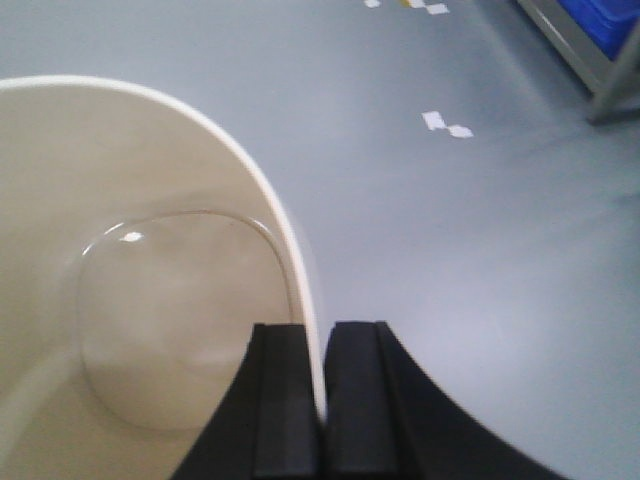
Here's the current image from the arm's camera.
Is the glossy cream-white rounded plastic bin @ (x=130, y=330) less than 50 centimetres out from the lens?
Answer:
Yes
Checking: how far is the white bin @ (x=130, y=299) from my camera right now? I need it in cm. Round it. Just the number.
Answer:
23
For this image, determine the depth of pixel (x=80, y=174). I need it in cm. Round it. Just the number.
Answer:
19
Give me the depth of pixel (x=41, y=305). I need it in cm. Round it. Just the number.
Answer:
22
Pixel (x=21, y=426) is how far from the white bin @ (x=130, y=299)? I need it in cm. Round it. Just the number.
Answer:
7
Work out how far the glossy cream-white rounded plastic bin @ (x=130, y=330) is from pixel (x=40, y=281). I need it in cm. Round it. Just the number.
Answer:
4
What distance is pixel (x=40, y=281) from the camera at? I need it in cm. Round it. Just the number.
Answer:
22
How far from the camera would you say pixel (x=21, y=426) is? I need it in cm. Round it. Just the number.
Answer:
22
